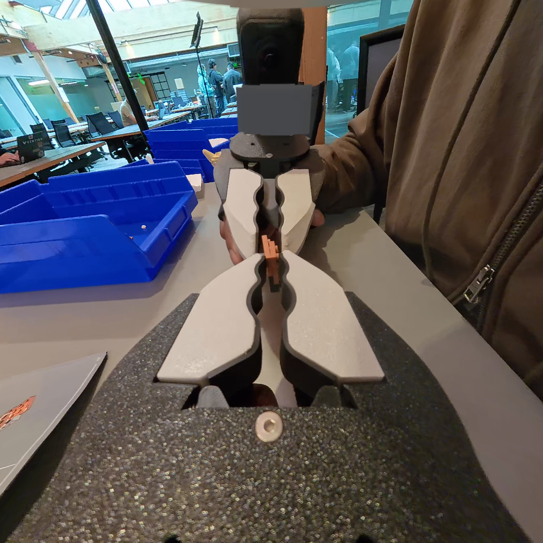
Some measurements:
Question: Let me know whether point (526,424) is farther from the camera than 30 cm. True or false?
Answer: False

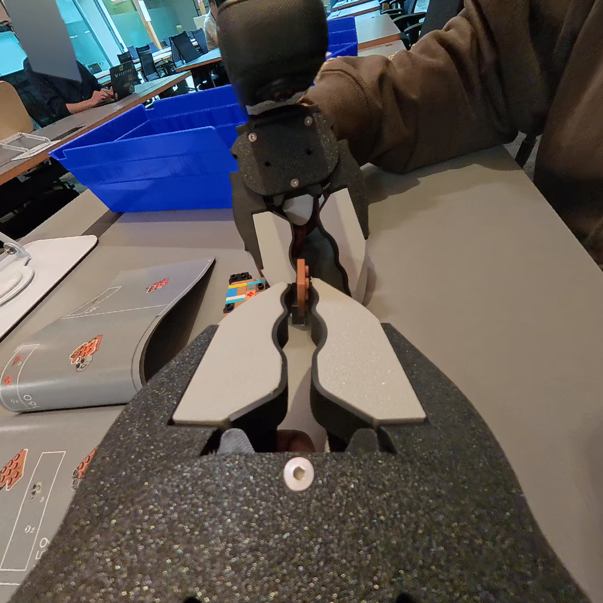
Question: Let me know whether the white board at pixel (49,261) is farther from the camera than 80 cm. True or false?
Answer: False

